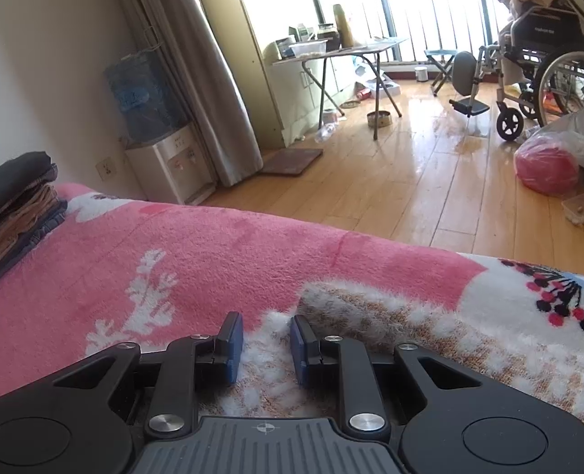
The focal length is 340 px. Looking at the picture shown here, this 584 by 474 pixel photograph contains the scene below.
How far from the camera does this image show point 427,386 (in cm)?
7.0

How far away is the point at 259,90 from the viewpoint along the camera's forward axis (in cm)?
155.5

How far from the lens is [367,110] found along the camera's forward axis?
1982 mm

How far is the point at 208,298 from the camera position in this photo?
0.229 m

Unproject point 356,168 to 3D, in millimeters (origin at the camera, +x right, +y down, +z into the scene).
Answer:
(278, -289, 1411)

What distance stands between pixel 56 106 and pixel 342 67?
68.49 inches

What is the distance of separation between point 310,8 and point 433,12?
3.473 feet

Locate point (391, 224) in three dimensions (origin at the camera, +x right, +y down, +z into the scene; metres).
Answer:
(0.322, -0.041, 1.065)

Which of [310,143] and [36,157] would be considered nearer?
[36,157]

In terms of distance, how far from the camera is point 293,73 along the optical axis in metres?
1.673

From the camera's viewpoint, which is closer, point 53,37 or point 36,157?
point 36,157

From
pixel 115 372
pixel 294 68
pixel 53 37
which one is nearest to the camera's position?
pixel 115 372

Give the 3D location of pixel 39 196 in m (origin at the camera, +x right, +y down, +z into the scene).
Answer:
(-0.375, -0.064, 0.403)

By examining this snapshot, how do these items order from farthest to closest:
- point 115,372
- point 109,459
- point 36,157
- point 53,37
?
1. point 53,37
2. point 36,157
3. point 115,372
4. point 109,459

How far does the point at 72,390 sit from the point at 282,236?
8.70 inches

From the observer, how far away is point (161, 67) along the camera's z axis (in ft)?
4.027

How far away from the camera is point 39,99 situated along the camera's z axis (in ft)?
3.291

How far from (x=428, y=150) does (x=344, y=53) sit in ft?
1.871

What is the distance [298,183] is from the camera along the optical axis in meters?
1.424

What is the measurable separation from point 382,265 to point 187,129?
1.363 m

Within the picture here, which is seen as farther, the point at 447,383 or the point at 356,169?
the point at 356,169

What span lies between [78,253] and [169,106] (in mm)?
1161

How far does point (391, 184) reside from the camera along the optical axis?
4.128ft
